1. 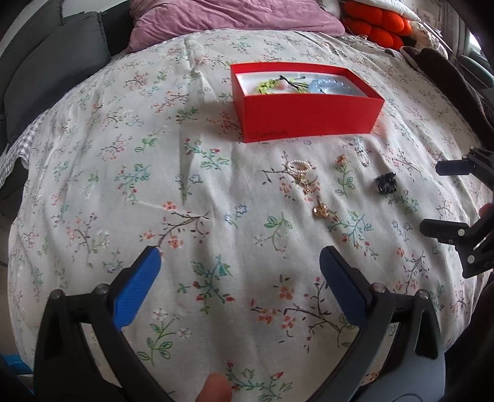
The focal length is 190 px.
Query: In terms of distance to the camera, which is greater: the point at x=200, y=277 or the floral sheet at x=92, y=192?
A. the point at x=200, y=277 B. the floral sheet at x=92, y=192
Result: B
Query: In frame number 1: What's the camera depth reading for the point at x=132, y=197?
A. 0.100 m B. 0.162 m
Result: B
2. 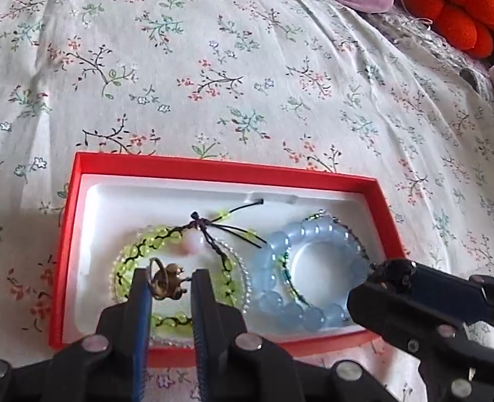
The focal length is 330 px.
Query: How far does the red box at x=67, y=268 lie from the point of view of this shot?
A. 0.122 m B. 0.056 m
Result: A
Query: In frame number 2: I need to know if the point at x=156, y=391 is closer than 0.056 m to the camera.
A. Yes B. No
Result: B
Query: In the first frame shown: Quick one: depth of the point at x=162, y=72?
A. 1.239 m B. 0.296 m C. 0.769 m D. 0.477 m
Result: B
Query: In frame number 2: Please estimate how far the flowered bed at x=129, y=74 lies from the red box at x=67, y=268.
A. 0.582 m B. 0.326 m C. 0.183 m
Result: C
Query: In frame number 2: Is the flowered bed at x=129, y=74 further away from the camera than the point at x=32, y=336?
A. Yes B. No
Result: A
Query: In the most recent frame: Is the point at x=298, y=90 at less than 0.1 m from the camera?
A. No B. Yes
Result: A
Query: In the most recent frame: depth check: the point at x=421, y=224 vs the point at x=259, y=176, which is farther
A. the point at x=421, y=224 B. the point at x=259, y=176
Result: A
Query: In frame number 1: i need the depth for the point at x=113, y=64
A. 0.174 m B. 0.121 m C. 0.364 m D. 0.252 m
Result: C
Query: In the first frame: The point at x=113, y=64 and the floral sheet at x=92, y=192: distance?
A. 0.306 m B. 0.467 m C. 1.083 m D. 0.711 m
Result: B
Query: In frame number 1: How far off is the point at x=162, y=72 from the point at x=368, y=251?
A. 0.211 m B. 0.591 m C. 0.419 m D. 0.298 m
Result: C
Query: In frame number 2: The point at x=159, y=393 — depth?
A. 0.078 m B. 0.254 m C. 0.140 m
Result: C
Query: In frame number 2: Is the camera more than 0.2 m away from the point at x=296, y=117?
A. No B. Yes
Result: B
